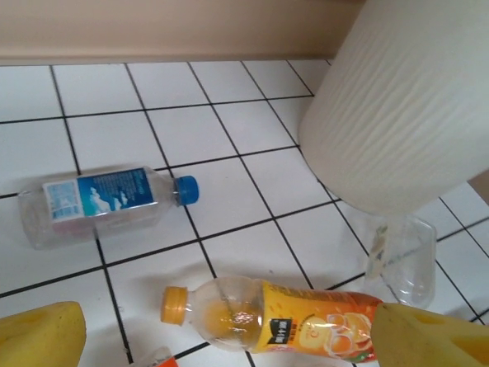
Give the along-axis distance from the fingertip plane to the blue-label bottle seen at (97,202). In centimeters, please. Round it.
19cm

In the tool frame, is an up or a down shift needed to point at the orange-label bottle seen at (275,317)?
down

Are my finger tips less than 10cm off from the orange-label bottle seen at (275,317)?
no

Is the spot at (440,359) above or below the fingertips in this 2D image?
below

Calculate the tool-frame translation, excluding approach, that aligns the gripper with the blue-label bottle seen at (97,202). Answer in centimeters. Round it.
left by 11cm, down by 6cm

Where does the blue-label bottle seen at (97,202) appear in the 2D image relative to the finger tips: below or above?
above

